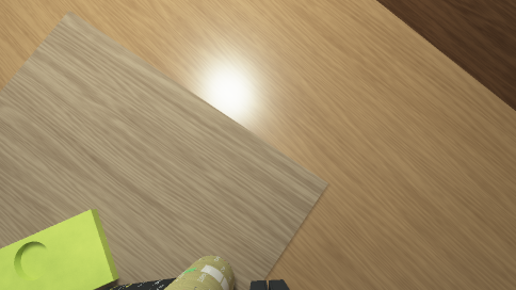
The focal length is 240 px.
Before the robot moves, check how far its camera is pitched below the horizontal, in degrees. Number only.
76

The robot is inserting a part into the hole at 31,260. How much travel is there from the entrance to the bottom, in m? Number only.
0.008

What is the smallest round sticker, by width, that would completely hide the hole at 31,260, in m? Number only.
0.043

